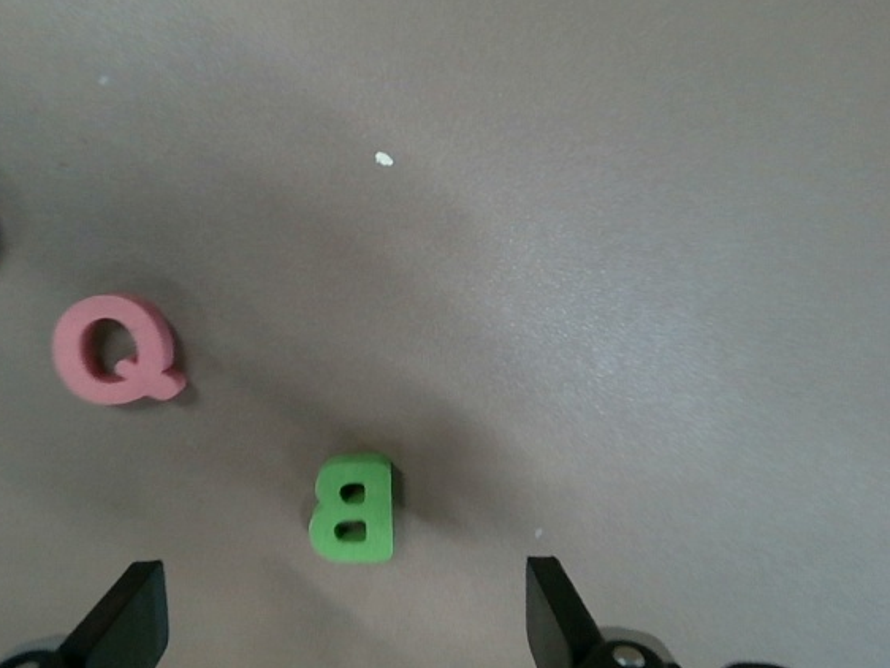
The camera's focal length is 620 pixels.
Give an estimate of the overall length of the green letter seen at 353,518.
3.2 centimeters
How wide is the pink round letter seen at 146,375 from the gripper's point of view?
3.5 centimeters
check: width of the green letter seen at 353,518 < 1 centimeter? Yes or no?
No
